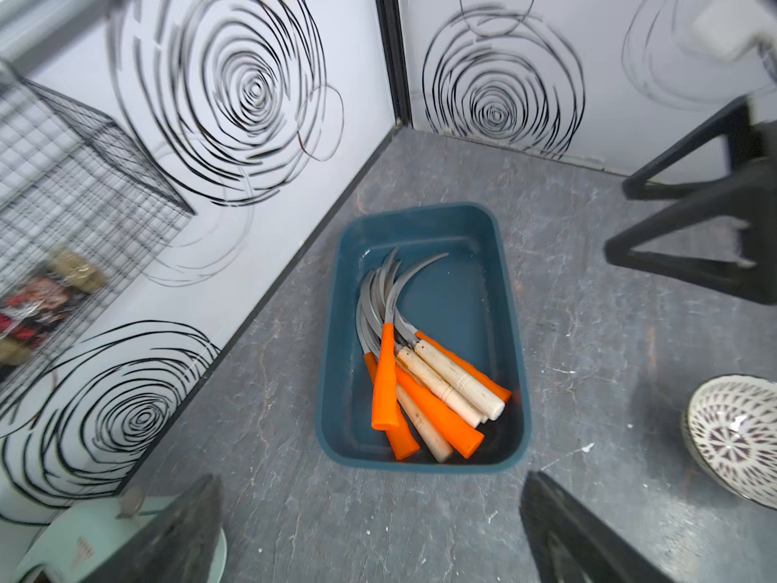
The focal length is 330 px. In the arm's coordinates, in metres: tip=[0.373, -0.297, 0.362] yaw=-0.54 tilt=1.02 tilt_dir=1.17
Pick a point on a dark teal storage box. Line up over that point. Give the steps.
Dark teal storage box: pixel (458, 302)
Going straight down, the gripper lands at: (436, 493)
Gap right in the image ≈ 0.057 m
Gap up in the image ≈ 0.236 m
Image right, in the arm's axes = (cos(yaw), sin(yaw)) = (cos(-0.54), sin(-0.54)) = (0.858, -0.514)
Image up, in the arm's axes = (-sin(yaw), cos(yaw)) = (0.514, 0.858)
Move = gap right × image right + gap up × image up = 0.057 × (0.858, -0.514) + 0.236 × (0.514, 0.858) = (0.170, 0.173) m
Goal = tip + move = (0.373, -0.297) + (0.170, 0.173) = (0.543, -0.124) m
Distance to move = √(0.170² + 0.173²) = 0.243 m
Already lined up (within 0.02 m)? 0.243 ≥ 0.02, so no
